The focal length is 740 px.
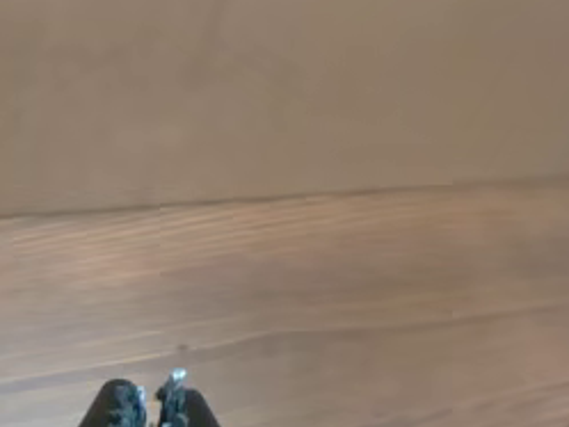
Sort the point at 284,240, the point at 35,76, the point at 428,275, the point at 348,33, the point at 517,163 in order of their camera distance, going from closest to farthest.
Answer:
the point at 35,76
the point at 348,33
the point at 284,240
the point at 428,275
the point at 517,163

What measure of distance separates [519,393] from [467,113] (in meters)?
0.293

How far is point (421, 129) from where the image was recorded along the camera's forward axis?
831 millimetres

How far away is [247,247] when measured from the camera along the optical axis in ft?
2.551

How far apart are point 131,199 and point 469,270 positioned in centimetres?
39.3

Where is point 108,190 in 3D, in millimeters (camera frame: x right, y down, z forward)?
(-173, -22, 714)

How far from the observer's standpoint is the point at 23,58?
0.540 metres

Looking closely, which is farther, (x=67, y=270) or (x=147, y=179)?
(x=147, y=179)

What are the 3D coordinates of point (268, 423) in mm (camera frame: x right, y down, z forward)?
(-17, 182, 667)

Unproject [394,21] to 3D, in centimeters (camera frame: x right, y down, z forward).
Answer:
(9.5, -17.0, 67.1)

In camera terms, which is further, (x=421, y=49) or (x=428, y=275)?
(x=428, y=275)

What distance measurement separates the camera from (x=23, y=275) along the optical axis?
25.79 inches

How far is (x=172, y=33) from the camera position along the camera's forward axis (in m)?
0.578

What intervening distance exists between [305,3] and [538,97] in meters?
0.368

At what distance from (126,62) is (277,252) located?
28.6 cm

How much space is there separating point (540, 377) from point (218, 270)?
0.353 metres

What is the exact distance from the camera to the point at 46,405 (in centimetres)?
59.4

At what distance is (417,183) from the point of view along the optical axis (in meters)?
0.928

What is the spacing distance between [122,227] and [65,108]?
0.545 ft

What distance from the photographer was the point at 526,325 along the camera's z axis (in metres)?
0.865

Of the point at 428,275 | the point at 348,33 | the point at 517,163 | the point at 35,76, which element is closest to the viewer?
the point at 35,76

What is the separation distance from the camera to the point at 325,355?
736 mm

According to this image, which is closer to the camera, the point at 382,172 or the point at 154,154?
the point at 154,154
